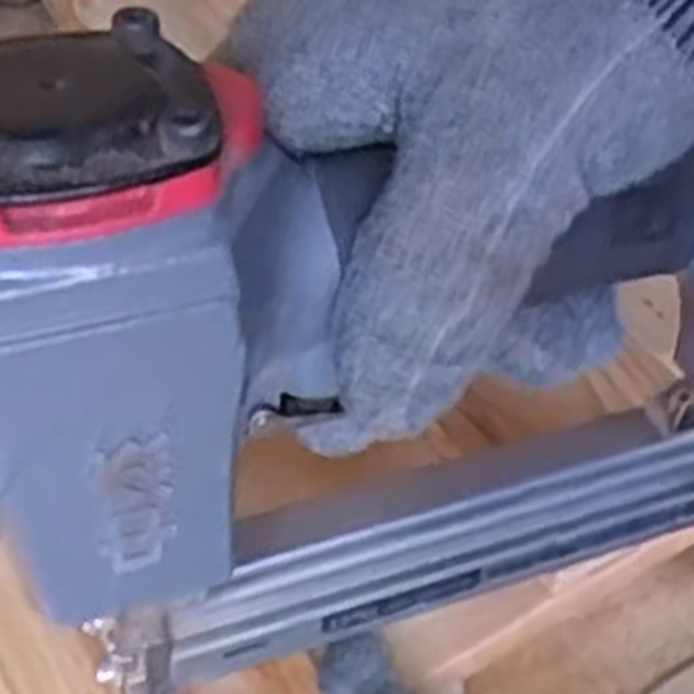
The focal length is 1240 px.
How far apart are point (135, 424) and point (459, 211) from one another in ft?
0.219

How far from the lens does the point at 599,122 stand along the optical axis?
0.202 m

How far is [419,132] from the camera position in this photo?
0.214 metres

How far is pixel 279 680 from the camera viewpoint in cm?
32.6

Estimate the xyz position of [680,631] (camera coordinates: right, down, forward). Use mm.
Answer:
(124, 106, 456)

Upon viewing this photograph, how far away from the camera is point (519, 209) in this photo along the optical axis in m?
0.209

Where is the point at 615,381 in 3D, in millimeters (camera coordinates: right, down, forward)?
(85, 11, 387)

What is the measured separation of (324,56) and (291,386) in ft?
0.229

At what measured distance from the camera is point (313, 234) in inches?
9.18

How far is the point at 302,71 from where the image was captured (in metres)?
0.225

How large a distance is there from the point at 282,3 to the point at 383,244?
0.156 ft

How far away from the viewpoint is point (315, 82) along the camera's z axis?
8.87 inches

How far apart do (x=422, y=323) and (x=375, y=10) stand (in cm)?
5.4

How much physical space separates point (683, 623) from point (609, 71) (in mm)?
308

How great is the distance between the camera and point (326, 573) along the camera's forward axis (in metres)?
0.298

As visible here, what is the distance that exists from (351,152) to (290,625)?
0.118 meters

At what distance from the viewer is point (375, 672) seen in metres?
0.322

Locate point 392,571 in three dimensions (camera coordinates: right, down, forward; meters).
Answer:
(0.011, 0.055, 0.303)
